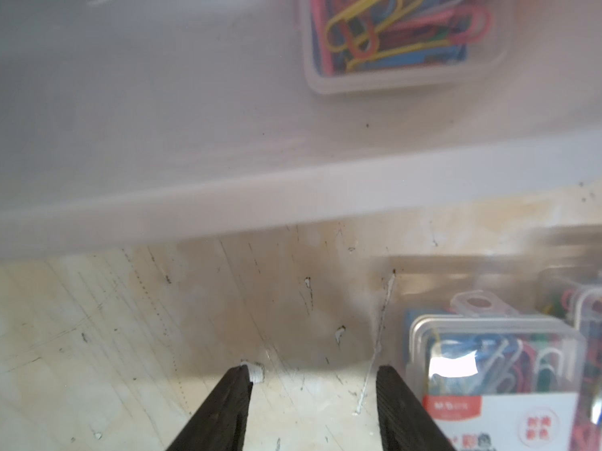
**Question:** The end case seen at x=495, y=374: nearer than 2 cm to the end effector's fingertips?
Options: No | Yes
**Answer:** No

